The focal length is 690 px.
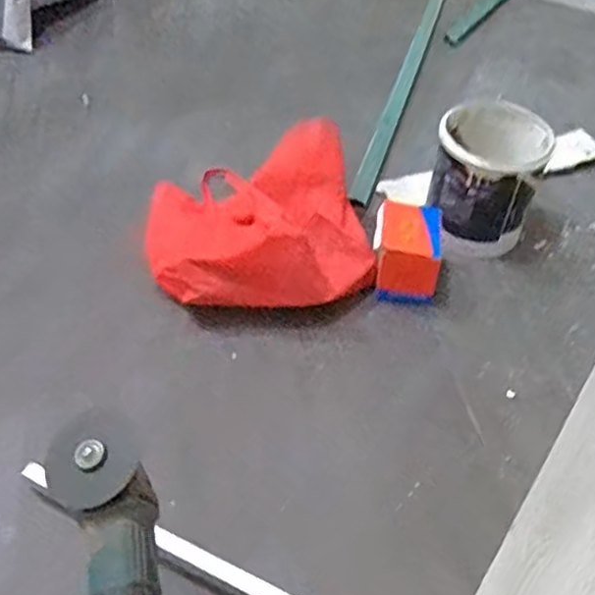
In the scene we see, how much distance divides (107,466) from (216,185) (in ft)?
1.978

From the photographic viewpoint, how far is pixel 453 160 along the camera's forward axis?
107.0cm

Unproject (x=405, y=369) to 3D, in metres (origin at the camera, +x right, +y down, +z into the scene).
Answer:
(0.159, 0.106, 0.990)

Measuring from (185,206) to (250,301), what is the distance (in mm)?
242

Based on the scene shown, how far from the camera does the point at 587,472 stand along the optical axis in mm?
865

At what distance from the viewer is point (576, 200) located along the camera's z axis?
4.076 ft

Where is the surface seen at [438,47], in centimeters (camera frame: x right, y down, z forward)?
(33.0, -58.0, 163.7)

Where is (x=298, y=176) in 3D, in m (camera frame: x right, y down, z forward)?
(0.003, -0.183, 1.063)

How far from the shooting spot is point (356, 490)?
895mm

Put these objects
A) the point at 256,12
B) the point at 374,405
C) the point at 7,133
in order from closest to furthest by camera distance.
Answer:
1. the point at 374,405
2. the point at 7,133
3. the point at 256,12

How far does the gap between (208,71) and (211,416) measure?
85.4 cm

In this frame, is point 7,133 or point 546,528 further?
point 7,133

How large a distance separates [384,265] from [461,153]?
20.4 cm

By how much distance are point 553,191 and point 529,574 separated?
28.94 inches

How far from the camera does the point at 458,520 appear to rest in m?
0.840

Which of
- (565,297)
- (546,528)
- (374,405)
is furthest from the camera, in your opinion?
(565,297)

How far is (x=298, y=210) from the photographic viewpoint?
103.8cm

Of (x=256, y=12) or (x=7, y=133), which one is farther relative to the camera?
(x=256, y=12)

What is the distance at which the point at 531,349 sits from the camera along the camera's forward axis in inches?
39.74

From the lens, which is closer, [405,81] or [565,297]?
[565,297]

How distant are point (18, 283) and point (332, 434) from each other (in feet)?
1.913

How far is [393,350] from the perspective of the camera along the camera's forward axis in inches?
39.87

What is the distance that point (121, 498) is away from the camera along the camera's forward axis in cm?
62.0
